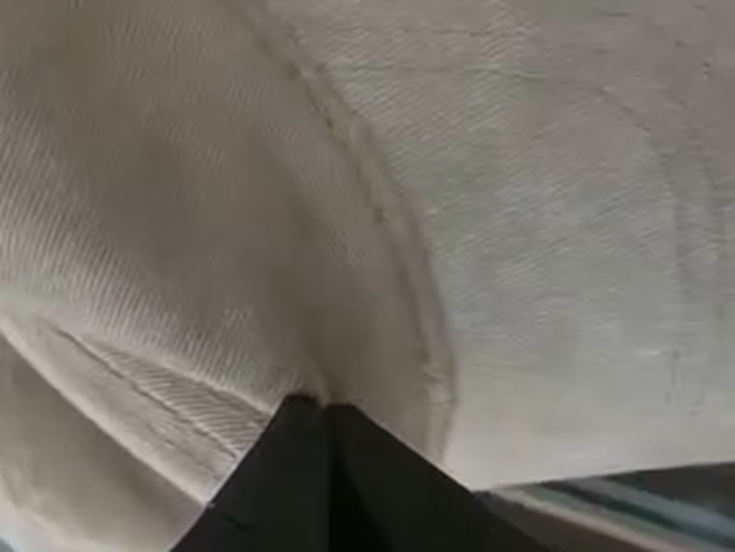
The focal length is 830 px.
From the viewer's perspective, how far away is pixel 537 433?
0.462 feet

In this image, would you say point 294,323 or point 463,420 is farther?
point 463,420

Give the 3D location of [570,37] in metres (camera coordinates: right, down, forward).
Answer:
(0.028, -0.034, 0.123)

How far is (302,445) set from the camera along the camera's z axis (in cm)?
9.1

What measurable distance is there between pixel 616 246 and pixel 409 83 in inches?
1.53

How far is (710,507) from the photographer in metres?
0.248

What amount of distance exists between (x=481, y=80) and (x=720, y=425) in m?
0.077

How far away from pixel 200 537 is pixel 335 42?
72 mm

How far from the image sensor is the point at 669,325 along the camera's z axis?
13.5cm

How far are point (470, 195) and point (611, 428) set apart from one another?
5.1 centimetres

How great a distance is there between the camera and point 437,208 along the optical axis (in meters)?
0.120

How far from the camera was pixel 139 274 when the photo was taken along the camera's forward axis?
10.6 cm

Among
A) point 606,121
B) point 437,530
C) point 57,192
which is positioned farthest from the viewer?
point 606,121

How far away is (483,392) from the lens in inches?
5.22

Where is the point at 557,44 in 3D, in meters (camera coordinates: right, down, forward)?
(0.026, -0.032, 0.122)

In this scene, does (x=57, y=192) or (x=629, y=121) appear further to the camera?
(x=629, y=121)

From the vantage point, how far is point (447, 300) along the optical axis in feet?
0.405

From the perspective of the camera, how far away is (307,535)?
0.231ft

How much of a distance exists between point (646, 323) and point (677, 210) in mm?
18

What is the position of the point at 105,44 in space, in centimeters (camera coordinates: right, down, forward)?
(-3.5, -3.1, 10.6)

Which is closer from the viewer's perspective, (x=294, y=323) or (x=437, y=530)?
(x=437, y=530)

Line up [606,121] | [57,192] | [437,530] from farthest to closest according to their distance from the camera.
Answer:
[606,121] > [57,192] > [437,530]

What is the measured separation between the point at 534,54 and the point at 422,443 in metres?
0.058
